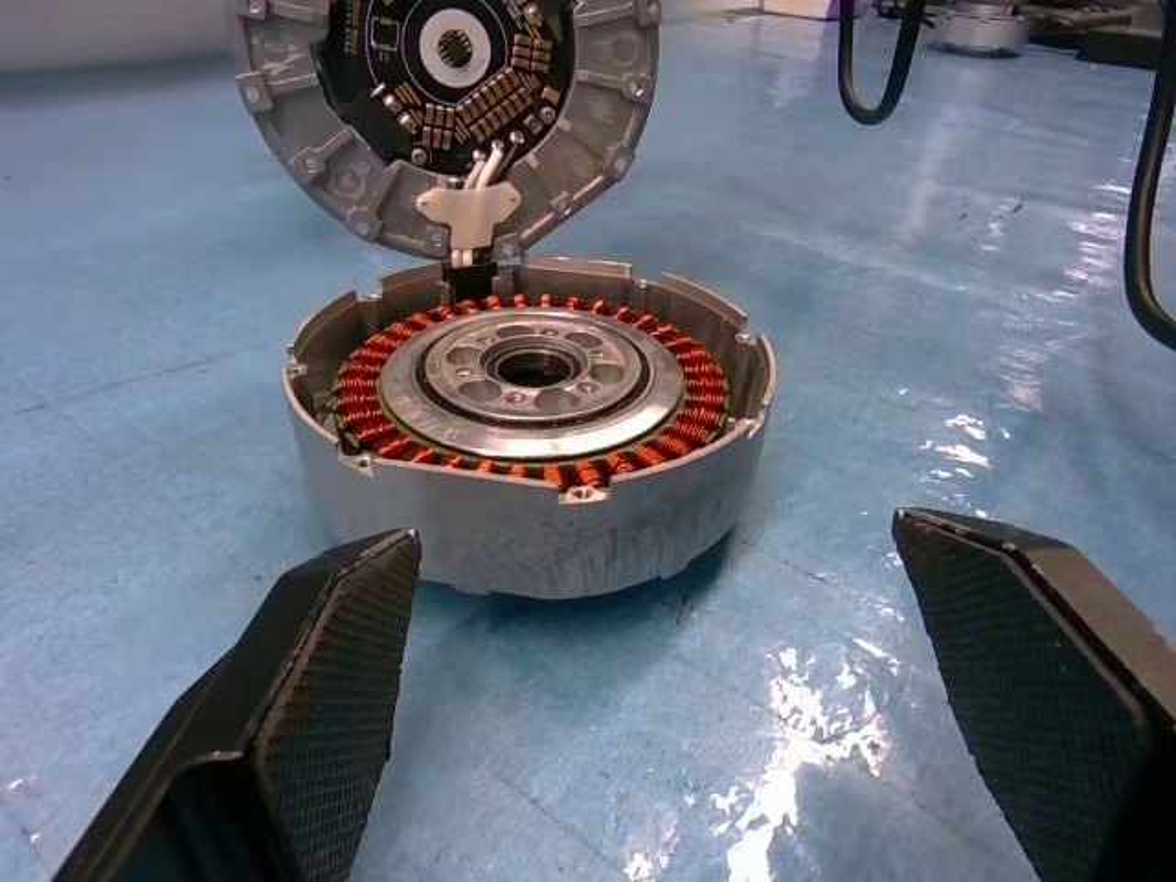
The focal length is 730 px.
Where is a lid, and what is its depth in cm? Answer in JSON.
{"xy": [377, 100], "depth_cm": 15.2}
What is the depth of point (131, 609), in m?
0.12
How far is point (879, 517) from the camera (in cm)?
15.2
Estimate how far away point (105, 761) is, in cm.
9.9
